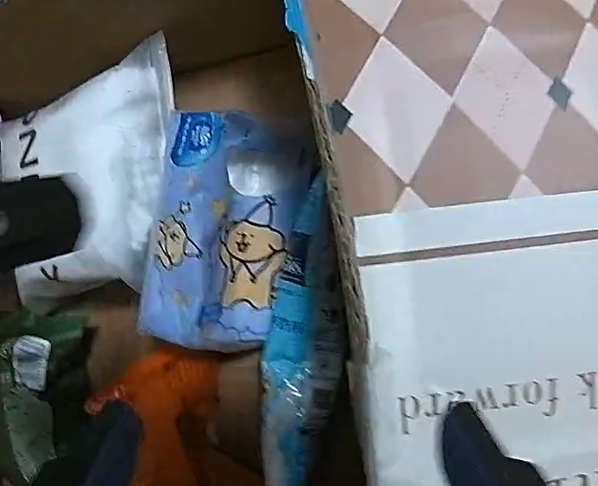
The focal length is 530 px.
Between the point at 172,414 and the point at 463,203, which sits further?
the point at 463,203

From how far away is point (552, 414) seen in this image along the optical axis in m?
0.24

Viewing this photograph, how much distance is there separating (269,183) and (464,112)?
0.11 meters

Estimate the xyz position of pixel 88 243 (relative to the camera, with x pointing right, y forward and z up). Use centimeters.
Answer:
(-9.4, 22.5, 0.1)

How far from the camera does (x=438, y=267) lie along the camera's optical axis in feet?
0.84

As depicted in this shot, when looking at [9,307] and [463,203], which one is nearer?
[463,203]

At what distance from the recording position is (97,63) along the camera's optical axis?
9.86 inches

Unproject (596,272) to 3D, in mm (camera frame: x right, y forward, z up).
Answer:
(152, 241, -13)

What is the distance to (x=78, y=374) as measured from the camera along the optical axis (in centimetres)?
27.4

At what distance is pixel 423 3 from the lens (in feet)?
0.88

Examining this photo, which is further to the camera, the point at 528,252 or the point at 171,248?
the point at 528,252

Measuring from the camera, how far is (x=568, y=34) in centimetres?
25.2

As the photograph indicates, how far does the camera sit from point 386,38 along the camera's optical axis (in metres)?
0.27

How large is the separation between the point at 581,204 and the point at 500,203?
0.04 m

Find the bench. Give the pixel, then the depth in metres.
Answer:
(594, 47), 0.249 metres

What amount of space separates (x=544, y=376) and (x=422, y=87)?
16.1cm

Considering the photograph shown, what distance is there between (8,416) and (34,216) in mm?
186

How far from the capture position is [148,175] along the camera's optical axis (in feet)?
0.76
